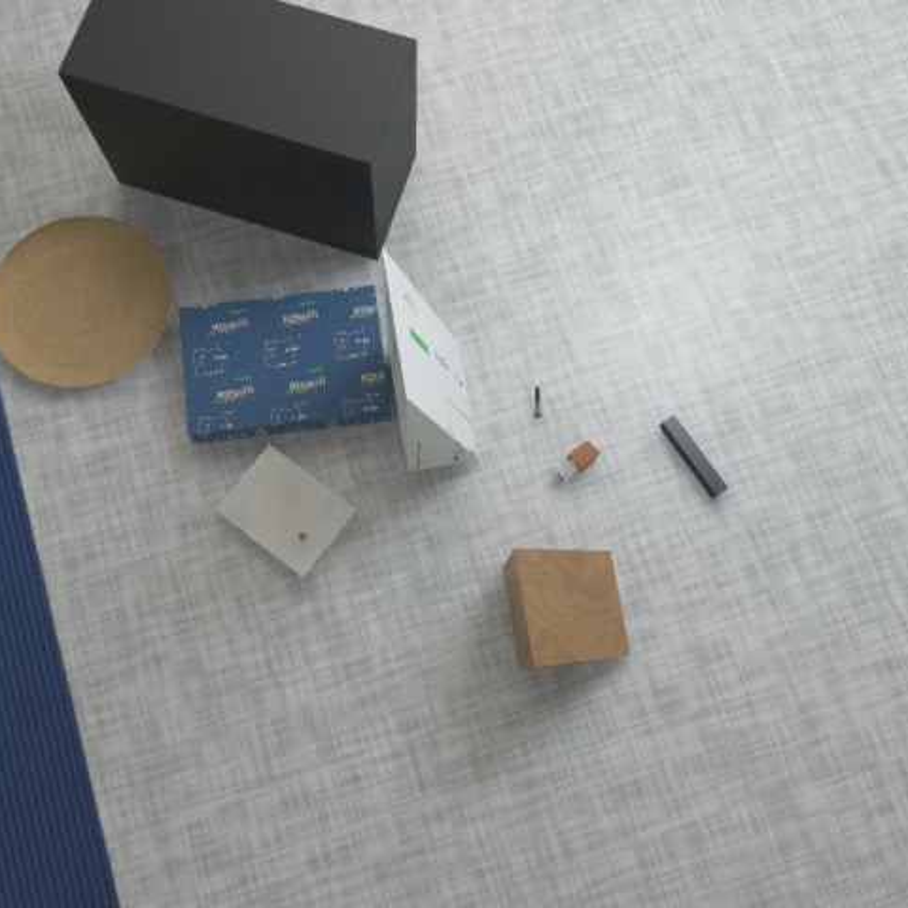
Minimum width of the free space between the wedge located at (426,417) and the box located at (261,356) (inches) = 0.2
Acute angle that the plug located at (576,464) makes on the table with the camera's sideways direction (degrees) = 41
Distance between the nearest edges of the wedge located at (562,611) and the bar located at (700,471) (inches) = 3.4
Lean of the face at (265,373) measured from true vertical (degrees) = 90
